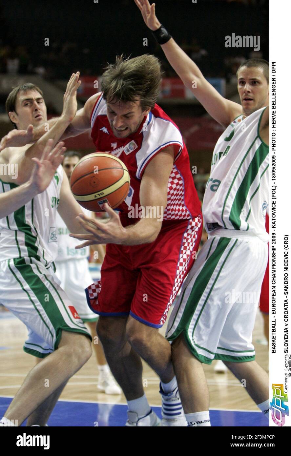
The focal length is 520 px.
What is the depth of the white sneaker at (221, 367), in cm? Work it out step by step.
Edges: (213, 369), (227, 369)
Real size across the view ~ 16.2 cm
Apparent size = 227 - 213 = 14 px
Depth = focal length * real size / apparent size = 520 * 16.2 / 14 = 601.7 cm
